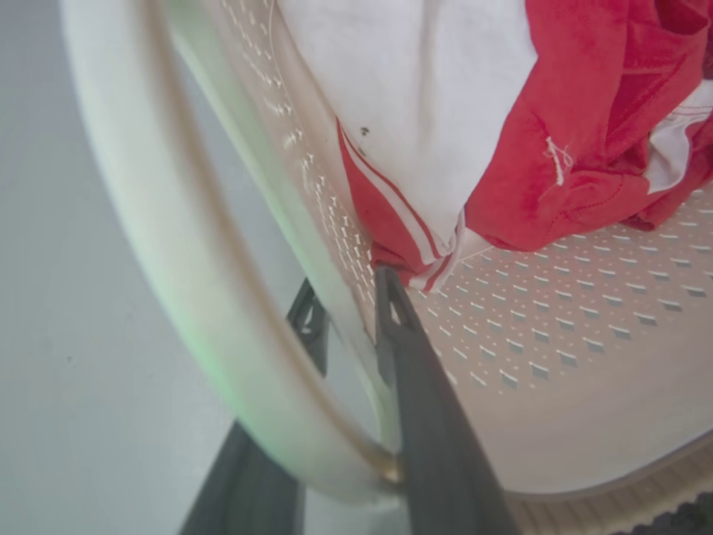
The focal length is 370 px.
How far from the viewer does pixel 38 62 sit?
0.24m

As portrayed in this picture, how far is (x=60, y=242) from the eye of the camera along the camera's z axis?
0.27 m

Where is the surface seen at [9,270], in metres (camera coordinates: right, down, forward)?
(-0.268, 0.003, 0.274)

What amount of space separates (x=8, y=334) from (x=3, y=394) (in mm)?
58

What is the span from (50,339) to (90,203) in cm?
11.9

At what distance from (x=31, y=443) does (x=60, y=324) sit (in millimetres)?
122

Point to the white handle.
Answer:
(184, 260)

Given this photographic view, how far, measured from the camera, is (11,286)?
0.28 m

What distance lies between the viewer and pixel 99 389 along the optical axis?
302 mm

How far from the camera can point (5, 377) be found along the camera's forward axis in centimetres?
29.6

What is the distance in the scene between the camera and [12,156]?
0.25 metres

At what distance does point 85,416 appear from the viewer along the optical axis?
0.31 m

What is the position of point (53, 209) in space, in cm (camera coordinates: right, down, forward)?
(-22.5, -4.3, 26.5)

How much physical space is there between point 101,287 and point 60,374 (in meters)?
0.09

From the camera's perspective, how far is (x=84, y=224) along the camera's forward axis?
0.884ft
